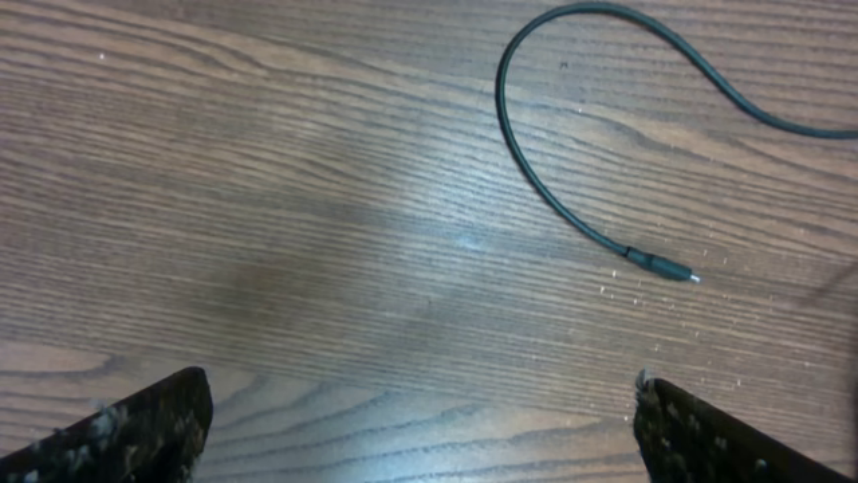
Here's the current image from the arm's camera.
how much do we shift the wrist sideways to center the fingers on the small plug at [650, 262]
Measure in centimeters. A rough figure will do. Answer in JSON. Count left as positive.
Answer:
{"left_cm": -12}
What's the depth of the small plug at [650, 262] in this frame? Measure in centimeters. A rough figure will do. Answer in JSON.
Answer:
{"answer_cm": 23}
